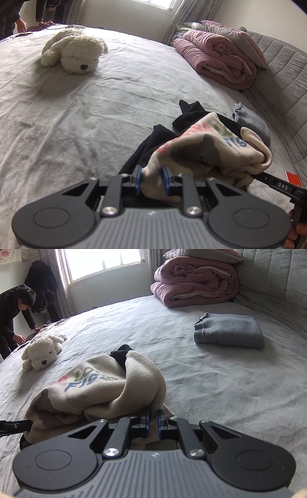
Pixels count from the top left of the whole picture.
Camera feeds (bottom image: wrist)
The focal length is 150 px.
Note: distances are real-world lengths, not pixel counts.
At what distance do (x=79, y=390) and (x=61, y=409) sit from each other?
0.121 ft

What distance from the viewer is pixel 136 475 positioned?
42 millimetres

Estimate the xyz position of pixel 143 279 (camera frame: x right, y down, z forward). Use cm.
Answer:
(-16.5, -151.8, 198.6)

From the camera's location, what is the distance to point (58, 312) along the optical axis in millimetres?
2035

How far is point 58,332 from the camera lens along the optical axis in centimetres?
85.1

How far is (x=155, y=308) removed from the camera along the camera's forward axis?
774 mm

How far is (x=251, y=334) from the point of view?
11.88 inches

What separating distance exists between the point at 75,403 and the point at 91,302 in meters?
2.58

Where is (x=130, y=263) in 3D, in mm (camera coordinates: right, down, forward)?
(-383, -1869, 1906)

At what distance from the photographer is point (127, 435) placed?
0.237 ft

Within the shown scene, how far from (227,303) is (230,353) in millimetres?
576

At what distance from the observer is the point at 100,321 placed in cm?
77.5

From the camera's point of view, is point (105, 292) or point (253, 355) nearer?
point (253, 355)

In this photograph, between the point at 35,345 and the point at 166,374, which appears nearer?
the point at 166,374

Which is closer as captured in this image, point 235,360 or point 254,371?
point 254,371

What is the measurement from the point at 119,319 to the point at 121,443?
0.75 meters

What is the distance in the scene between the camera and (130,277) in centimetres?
196.9
